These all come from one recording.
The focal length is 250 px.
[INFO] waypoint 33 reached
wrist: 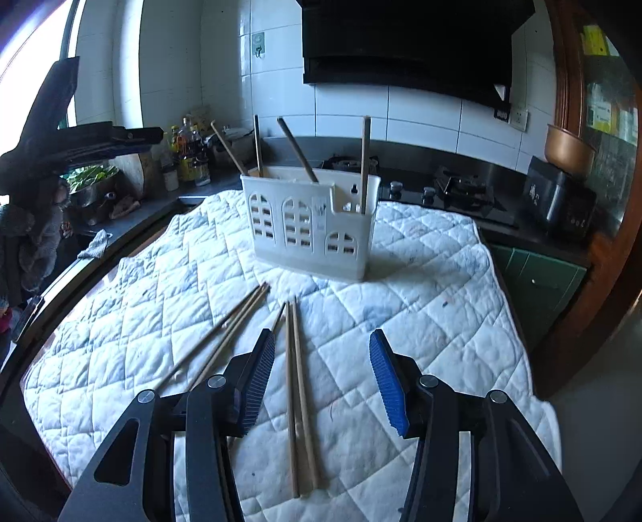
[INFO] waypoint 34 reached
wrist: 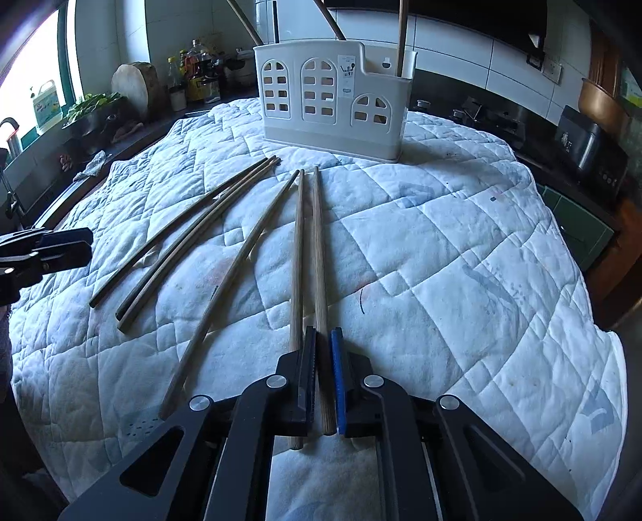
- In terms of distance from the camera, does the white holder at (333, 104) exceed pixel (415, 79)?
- nope
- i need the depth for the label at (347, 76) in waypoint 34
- about 19.7 centimetres
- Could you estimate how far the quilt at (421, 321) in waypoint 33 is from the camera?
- about 29.3 centimetres
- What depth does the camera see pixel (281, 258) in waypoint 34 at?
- about 16.7 centimetres
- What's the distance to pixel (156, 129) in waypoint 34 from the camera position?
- about 55.4 centimetres
